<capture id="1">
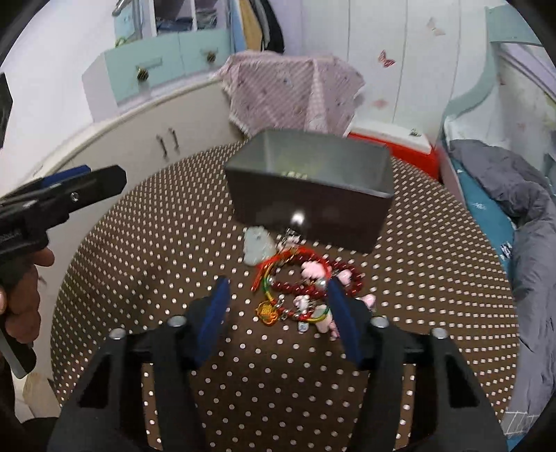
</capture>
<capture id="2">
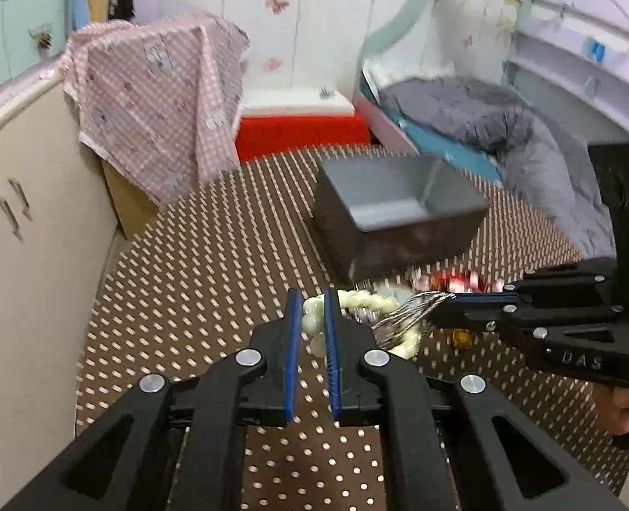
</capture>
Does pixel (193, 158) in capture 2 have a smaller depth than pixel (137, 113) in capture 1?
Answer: nope
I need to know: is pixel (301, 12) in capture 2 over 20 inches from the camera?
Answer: yep
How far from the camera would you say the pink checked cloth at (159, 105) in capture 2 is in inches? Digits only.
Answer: 31
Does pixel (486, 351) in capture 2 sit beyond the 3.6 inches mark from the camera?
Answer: yep
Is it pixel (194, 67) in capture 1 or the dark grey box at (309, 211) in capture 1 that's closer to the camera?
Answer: dark grey box at (309, 211) in capture 1
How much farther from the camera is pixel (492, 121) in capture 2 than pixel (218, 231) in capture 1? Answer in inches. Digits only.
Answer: 32
